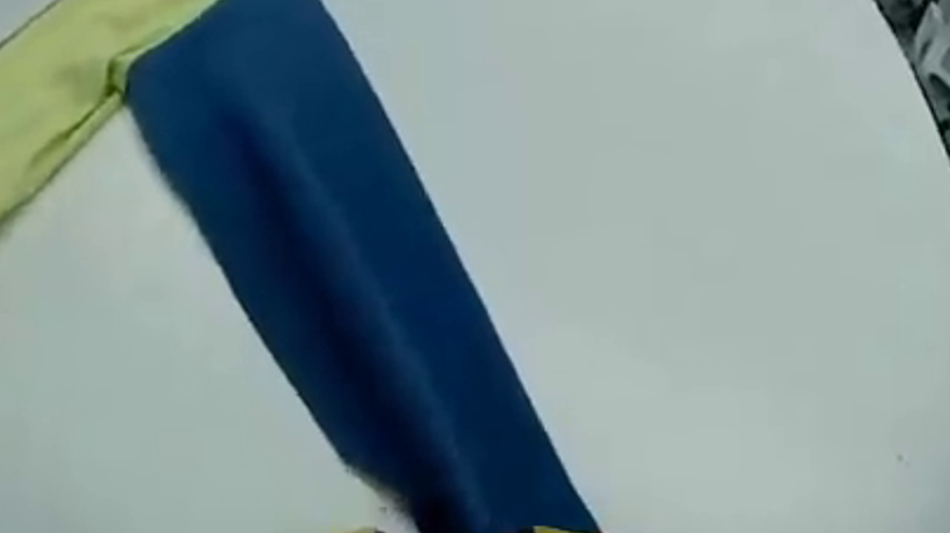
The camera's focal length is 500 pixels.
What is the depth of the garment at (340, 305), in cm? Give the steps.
True size ≈ 6.9 cm
Edges: (267, 348), (449, 242)
Size in the image = √((449 − 267)² + (348 − 242)²) = 211 px
Depth = focal length × true size ÷ size in the image = 500 × 6.9 ÷ 211 = 16.4 cm
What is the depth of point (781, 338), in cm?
15.2
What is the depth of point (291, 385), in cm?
14.5
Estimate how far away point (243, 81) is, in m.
0.203
